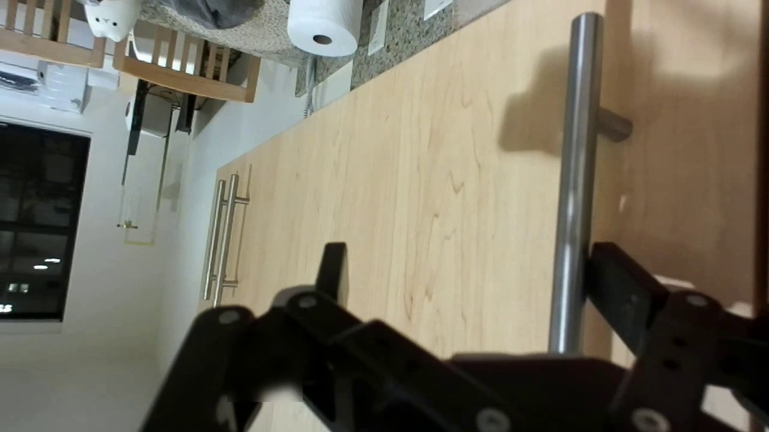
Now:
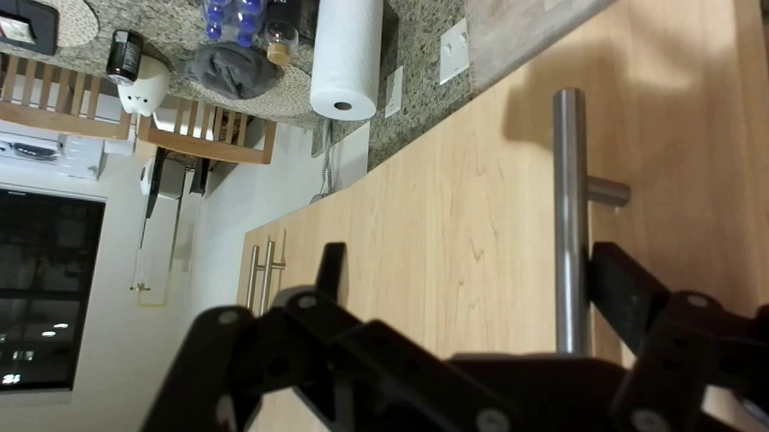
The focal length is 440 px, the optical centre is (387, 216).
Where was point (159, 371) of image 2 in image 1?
[148, 307]
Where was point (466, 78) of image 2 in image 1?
[450, 14]
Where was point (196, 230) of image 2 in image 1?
[184, 170]
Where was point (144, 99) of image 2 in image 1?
[113, 22]
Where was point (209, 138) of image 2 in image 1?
[189, 71]
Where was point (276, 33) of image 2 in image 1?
out of view
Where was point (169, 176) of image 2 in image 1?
[153, 112]
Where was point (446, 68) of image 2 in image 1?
[431, 3]
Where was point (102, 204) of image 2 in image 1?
[87, 139]
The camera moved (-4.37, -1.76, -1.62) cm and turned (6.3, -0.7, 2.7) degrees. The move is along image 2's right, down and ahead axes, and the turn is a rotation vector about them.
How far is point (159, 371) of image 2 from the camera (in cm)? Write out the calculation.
In image 1: (148, 307)
Lens distortion: small
With the camera's turn undone = (148, 307) rotated by (-6.3, 0.7, -2.7) degrees = (153, 370)
Shift in x = 153 - 159 = -6 px, too small to triangulate
Depth by eye: about 397.1 cm
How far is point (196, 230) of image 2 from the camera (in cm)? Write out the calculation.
In image 1: (184, 170)
Lens distortion: small
With the camera's turn undone = (184, 170) rotated by (-6.3, 0.7, -2.7) degrees = (191, 228)
Shift in x = 191 - 196 = -5 px, too small to triangulate
Depth by eye: about 413.9 cm
